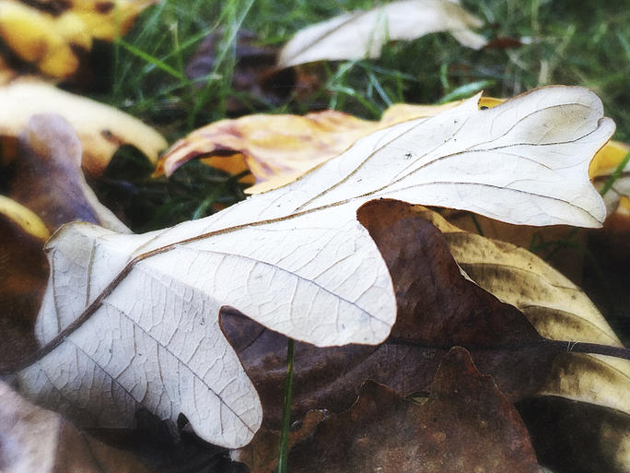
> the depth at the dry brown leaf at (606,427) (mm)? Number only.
222
